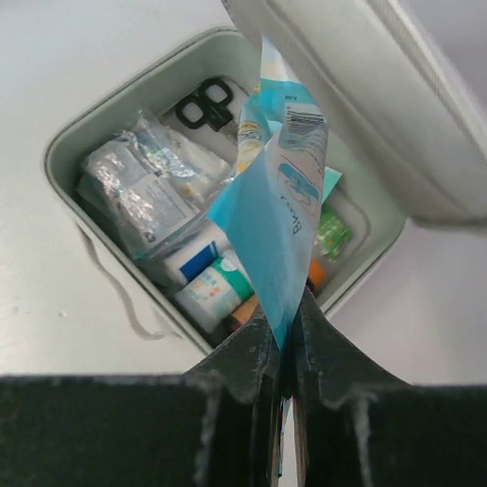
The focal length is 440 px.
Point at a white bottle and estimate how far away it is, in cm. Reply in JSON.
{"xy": [218, 289], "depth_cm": 36.6}
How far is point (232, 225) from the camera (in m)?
0.095
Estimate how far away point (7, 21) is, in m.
0.426
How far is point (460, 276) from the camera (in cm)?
48.1
